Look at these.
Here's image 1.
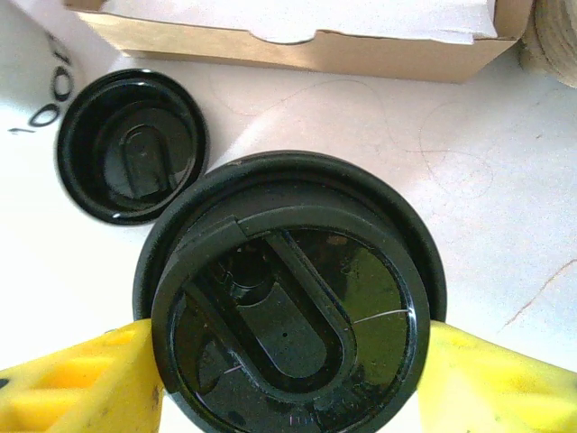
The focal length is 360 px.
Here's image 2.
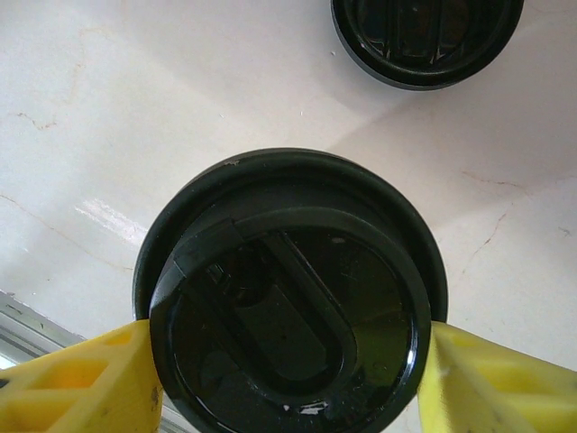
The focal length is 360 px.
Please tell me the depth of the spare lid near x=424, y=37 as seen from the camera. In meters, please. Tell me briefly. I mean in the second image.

Roughly 0.179 meters from the viewpoint.

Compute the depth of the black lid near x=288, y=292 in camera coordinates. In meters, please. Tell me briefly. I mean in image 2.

About 0.079 meters from the camera.

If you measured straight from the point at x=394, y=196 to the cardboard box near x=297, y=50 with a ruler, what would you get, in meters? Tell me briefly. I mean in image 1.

Estimated: 0.119 meters.

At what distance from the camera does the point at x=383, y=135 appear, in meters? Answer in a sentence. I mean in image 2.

It's about 0.197 meters away.

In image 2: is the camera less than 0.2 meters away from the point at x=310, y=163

yes

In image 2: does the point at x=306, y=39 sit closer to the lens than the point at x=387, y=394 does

no

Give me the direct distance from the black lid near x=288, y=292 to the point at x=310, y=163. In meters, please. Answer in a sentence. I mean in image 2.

My estimate is 0.032 meters.

